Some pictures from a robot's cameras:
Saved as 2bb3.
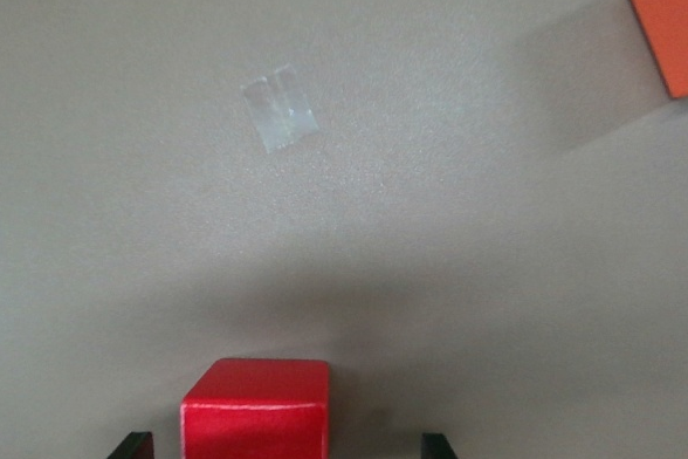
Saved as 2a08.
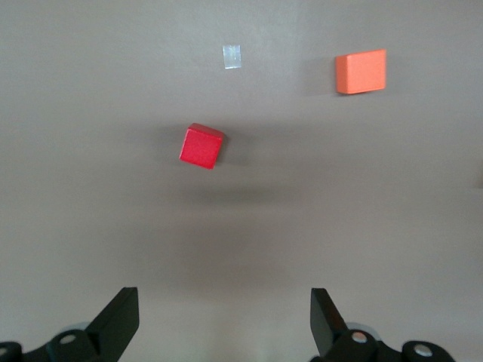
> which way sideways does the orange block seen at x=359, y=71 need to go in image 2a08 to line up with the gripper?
left
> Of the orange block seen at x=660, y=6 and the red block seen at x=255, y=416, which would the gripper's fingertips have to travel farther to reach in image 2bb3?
the orange block
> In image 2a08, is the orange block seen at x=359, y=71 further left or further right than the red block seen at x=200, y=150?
right
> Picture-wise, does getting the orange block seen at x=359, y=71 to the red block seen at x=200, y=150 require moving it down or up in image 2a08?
down
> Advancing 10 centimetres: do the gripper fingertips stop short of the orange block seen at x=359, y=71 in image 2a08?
yes
